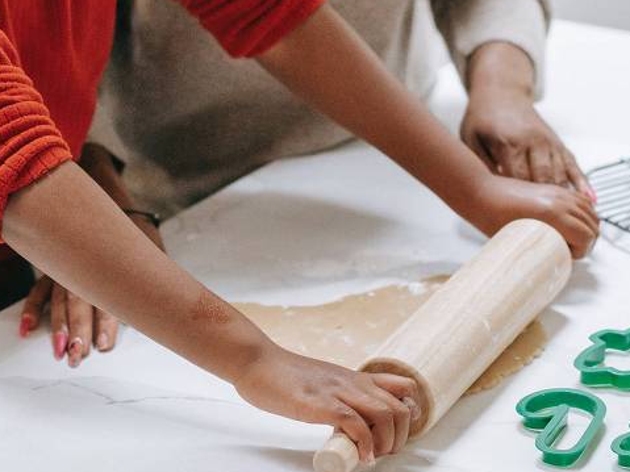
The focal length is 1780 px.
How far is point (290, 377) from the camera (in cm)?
117.2
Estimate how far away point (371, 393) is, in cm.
116.5
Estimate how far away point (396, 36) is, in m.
1.703
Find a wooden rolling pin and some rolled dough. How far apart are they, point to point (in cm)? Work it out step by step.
Wooden rolling pin: pixel (466, 328), depth ≈ 123.2 cm
Rolled dough: pixel (374, 326), depth ≈ 132.9 cm
Gap in the image plane ≈ 6.3 cm
Depth gap = 132.9 - 123.2 = 9.7 cm
Total distance = √(gap in the image plane² + depth gap²) = √(6.3² + 9.7²) = 11.6 cm
